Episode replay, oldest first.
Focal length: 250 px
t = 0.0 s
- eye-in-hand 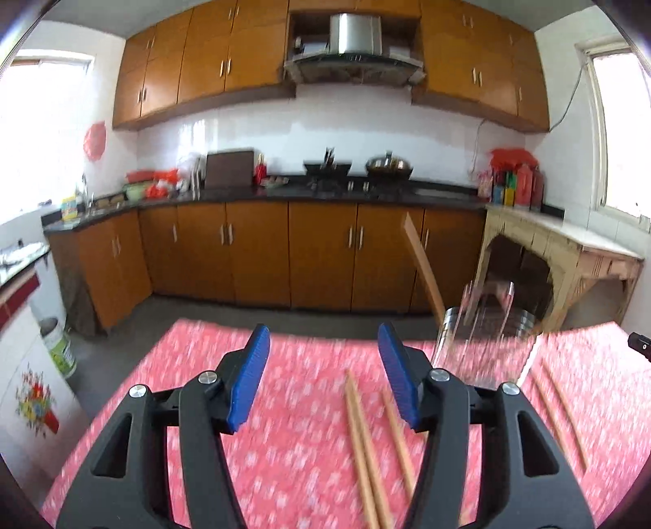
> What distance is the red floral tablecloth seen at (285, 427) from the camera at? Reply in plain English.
The red floral tablecloth seen at (285, 427) lies at roughly 26 cm from the camera.
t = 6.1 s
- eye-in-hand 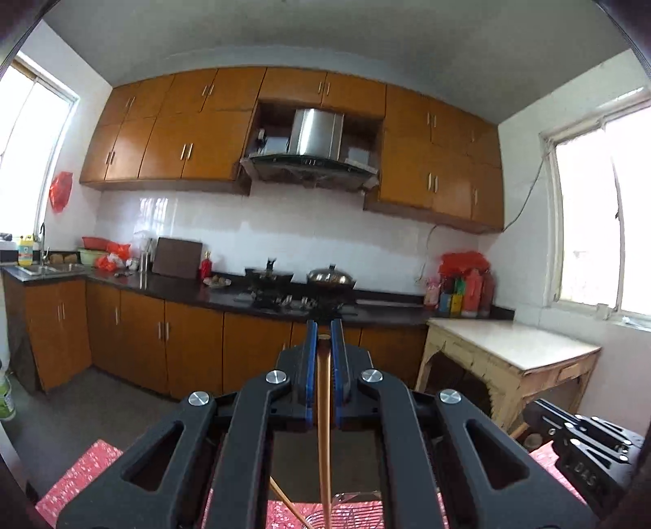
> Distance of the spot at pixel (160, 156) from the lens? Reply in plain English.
From the viewpoint of this photo, the spot at pixel (160, 156) is 139 cm away.
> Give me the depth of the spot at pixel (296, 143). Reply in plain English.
Measured from the camera, the spot at pixel (296, 143) is 155 cm away.
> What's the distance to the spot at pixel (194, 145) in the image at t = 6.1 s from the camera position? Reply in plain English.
The spot at pixel (194, 145) in the image at t = 6.1 s lies at roughly 141 cm from the camera.
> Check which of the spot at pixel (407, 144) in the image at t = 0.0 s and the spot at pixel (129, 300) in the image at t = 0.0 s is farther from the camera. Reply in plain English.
Given the spot at pixel (407, 144) in the image at t = 0.0 s and the spot at pixel (129, 300) in the image at t = 0.0 s, the farther one from the lens is the spot at pixel (407, 144) in the image at t = 0.0 s.
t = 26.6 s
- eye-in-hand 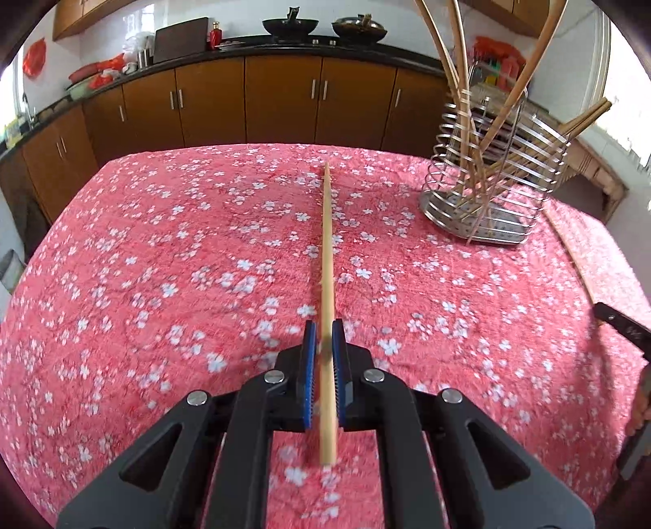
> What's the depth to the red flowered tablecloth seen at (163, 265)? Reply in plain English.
The red flowered tablecloth seen at (163, 265) sits 16 cm from the camera.
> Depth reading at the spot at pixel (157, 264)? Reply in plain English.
The depth at the spot at pixel (157, 264) is 16 cm.
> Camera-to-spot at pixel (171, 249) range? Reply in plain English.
The image puts the spot at pixel (171, 249) at a depth of 17 cm.
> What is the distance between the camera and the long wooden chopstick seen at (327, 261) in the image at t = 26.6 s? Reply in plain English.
The image puts the long wooden chopstick seen at (327, 261) in the image at t = 26.6 s at a depth of 17 cm.
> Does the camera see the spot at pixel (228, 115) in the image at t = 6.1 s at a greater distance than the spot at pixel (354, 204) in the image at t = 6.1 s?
no
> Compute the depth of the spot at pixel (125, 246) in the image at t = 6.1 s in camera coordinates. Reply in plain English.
Seen from the camera, the spot at pixel (125, 246) in the image at t = 6.1 s lies at a depth of 162 cm.
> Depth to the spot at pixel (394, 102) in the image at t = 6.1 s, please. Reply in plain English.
The depth of the spot at pixel (394, 102) in the image at t = 6.1 s is 154 cm.
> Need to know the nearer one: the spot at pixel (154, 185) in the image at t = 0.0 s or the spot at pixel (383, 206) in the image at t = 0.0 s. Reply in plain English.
Of the spot at pixel (154, 185) in the image at t = 0.0 s and the spot at pixel (383, 206) in the image at t = 0.0 s, the camera is closer to the spot at pixel (383, 206) in the image at t = 0.0 s.
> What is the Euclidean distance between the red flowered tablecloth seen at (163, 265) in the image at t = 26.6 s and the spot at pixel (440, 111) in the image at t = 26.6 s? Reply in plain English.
The estimated distance from the spot at pixel (440, 111) in the image at t = 26.6 s to the red flowered tablecloth seen at (163, 265) in the image at t = 26.6 s is 150 cm.
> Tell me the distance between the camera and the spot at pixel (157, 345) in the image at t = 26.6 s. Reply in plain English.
From where the picture was taken, the spot at pixel (157, 345) in the image at t = 26.6 s is about 12 cm away.
